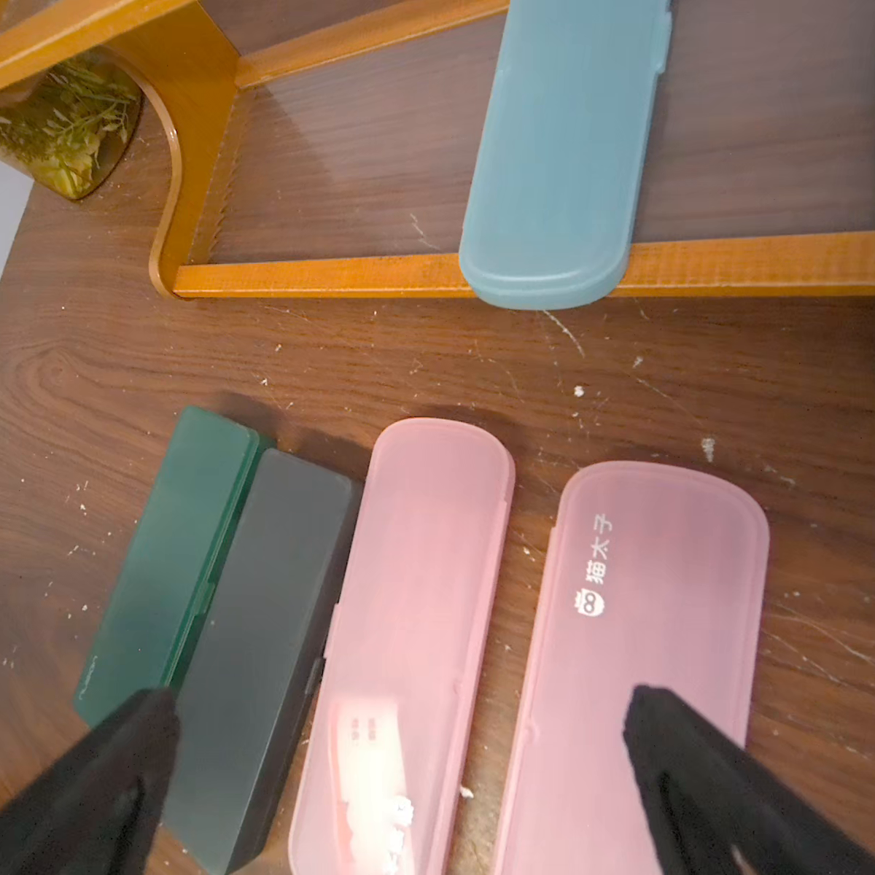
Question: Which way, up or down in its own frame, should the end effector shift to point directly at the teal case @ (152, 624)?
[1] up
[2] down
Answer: 2

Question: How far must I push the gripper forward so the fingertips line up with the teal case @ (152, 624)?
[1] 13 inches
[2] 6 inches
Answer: 2

